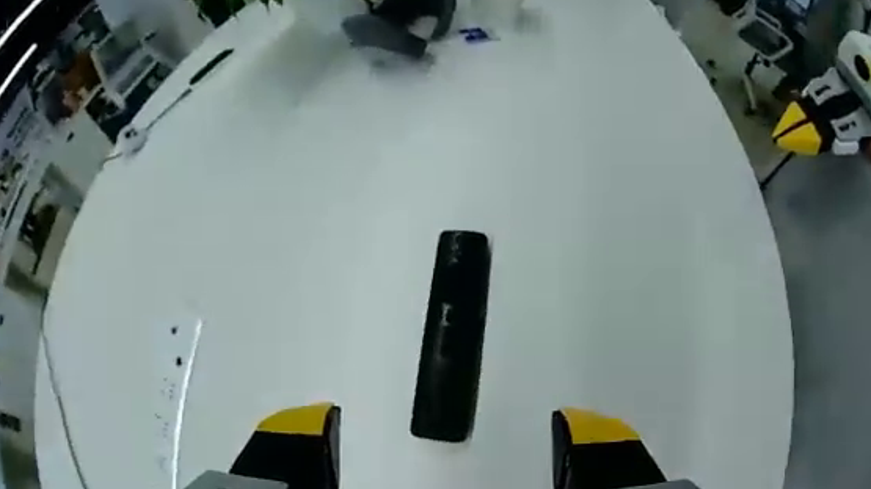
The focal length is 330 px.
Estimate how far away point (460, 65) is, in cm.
37.8
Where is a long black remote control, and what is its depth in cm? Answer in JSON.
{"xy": [444, 402], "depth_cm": 20.2}
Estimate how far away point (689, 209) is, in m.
0.263
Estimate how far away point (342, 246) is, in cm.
27.2
